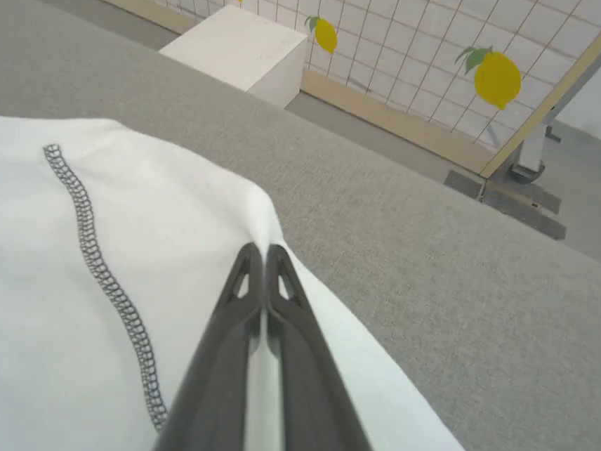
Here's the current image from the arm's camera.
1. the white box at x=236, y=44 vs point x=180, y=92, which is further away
The white box at x=236, y=44 is the more distant one.
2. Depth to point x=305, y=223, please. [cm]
About 24.4 centimeters.
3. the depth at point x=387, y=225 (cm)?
It's about 25.8 centimeters away.
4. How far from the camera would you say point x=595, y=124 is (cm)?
79.2 centimeters from the camera.
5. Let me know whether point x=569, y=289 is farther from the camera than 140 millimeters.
yes
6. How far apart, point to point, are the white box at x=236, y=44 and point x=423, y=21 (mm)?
The distance is about 361 millimeters.
